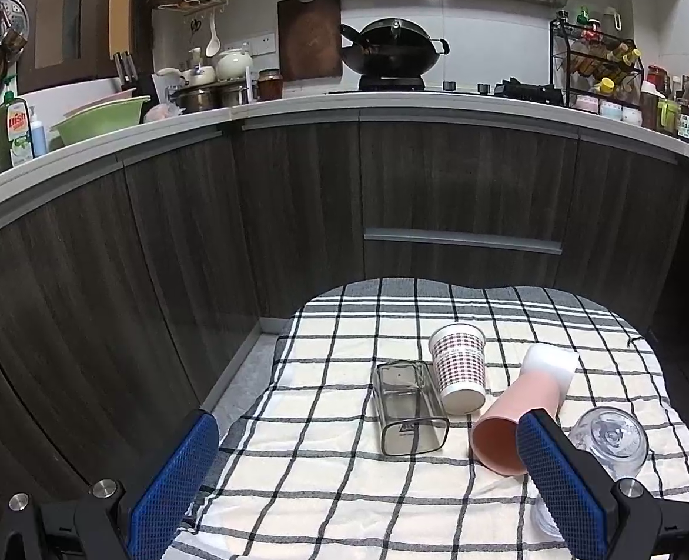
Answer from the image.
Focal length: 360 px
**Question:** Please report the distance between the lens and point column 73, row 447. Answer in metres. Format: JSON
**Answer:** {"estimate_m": 0.469}

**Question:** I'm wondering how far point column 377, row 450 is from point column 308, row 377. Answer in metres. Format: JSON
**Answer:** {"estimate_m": 0.143}

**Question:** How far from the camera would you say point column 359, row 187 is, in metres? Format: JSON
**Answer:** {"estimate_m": 0.994}

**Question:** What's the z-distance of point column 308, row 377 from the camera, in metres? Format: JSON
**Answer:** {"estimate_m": 0.452}

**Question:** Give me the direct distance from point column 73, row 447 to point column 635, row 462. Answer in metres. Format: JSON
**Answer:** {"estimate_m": 0.786}

